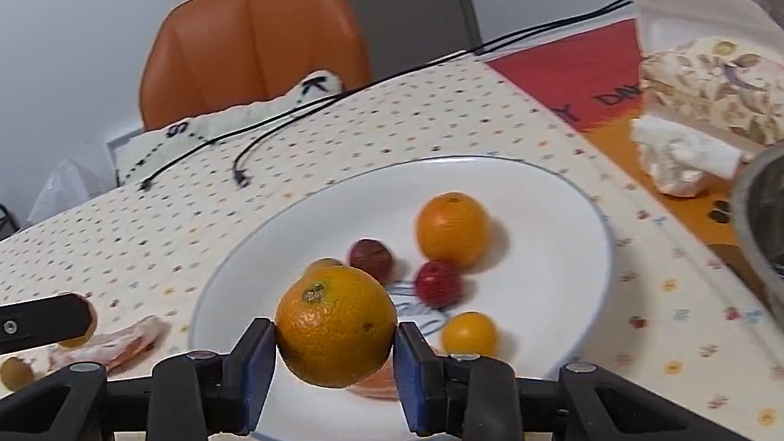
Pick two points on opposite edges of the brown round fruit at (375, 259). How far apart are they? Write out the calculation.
True span ≈ 2.6 cm
Edges: (351, 246), (393, 269)
Span in pixels = √((393 − 351)² + (269 − 246)²) = 48 px
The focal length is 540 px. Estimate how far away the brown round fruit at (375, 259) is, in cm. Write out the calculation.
Depth = focal length × true span ÷ span in pixels = 540 × 2.6 ÷ 48 = 29.2 cm
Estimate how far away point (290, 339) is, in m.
0.126
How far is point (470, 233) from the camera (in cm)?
26.8
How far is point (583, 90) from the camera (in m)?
0.438
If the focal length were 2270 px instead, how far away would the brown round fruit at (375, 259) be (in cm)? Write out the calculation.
Depth = focal length × true span ÷ span in pixels = 2270 × 2.6 ÷ 48 = 123.0 cm
